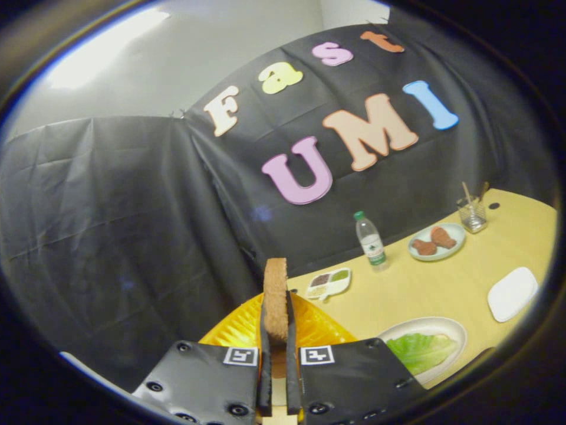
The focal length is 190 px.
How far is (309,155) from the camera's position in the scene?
0.91 m

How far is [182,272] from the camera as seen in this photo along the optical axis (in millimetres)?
716

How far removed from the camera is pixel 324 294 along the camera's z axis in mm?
586

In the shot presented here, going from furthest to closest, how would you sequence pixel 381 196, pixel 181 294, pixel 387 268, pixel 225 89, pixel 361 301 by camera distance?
pixel 225 89 > pixel 381 196 > pixel 181 294 > pixel 387 268 > pixel 361 301

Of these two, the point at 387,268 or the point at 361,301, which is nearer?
the point at 361,301

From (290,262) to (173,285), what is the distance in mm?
645

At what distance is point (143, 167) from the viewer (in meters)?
0.80

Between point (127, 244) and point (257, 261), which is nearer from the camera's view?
point (127, 244)

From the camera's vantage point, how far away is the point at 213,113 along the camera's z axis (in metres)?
1.07

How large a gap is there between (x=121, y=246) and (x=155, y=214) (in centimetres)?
25.4

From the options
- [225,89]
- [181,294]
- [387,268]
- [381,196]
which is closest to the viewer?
[387,268]

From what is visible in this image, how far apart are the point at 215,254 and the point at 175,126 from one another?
3.530 feet

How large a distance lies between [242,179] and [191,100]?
90.0cm

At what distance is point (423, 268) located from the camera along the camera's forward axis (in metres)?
0.45

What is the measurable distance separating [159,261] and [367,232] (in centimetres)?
79.8

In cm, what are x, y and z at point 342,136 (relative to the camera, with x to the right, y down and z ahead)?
(28.0, -41.6, 82.0)

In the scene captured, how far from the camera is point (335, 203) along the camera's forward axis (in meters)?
0.93

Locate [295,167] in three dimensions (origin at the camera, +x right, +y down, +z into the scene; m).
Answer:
(0.062, -0.262, 0.965)

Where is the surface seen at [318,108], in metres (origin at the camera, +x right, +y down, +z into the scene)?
(0.176, -0.599, 0.825)

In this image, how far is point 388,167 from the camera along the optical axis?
777 millimetres

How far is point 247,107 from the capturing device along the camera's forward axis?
973 millimetres

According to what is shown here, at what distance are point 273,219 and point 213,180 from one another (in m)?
0.47

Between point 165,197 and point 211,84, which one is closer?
point 165,197
